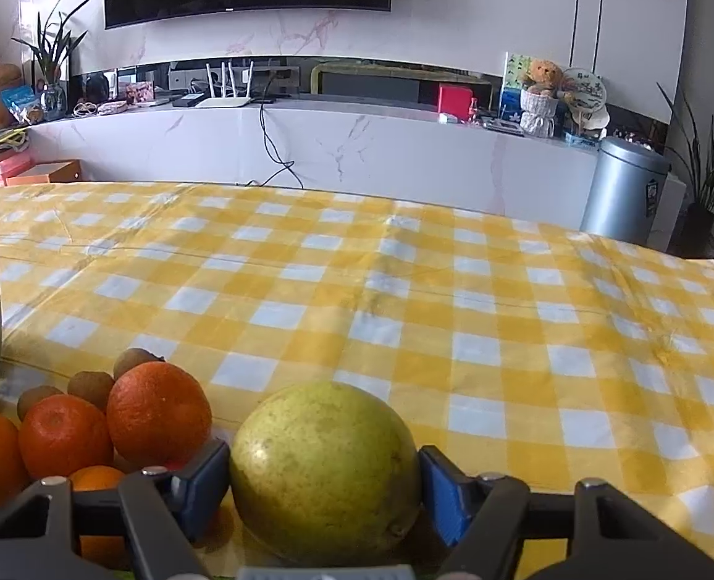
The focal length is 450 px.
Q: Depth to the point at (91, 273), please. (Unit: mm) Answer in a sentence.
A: Relative to the camera, the point at (91, 273) sits at a depth of 327 millimeters.
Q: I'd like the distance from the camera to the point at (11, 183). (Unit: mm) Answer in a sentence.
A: The point at (11, 183) appears at a camera distance of 1641 millimeters.
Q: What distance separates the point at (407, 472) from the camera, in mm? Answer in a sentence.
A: The camera's distance to the point at (407, 472) comes out to 120 millimeters.
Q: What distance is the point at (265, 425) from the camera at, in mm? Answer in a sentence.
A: The distance from the camera to the point at (265, 425) is 122 millimeters.
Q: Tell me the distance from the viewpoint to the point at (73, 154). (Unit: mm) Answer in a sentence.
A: The camera is separated from the point at (73, 154) by 1751 millimeters.
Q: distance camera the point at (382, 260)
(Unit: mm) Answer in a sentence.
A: The distance between the lens and the point at (382, 260) is 365 millimeters.
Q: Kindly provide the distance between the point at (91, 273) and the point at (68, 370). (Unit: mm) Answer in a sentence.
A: The distance from the point at (91, 273) to the point at (68, 370) is 122 millimeters.
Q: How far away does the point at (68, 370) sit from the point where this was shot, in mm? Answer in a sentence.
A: Along the camera's viewing axis, the point at (68, 370) is 230 millimeters out.
